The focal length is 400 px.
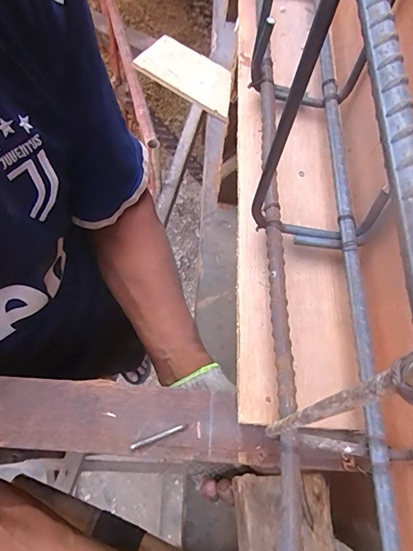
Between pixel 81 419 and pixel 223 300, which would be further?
pixel 223 300

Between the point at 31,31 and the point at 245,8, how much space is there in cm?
28.7

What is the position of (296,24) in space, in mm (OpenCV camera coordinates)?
(99, -274, 436)

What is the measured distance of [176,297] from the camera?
43.3cm

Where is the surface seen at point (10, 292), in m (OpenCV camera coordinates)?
(-0.159, 0.014, 0.325)

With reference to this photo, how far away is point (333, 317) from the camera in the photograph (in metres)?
0.313

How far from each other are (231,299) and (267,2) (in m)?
0.357

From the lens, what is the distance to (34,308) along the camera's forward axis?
0.346m

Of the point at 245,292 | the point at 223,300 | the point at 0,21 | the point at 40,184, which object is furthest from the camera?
the point at 223,300

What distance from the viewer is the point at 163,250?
441mm

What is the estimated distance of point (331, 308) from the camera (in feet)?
1.037

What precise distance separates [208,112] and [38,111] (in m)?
0.496

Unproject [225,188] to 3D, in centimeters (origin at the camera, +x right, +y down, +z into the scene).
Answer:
(3.0, -13.6, 62.4)

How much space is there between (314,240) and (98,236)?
237 millimetres

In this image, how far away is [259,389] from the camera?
0.939 feet

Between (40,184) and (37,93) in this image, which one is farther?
(40,184)

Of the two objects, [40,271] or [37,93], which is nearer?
[37,93]

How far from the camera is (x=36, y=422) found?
0.939 feet

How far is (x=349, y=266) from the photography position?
294mm

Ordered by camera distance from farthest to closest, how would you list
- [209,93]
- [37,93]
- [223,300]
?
[209,93] > [223,300] > [37,93]

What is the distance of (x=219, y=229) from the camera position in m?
0.624

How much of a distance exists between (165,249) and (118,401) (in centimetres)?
19.3

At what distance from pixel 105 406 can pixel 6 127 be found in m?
0.196
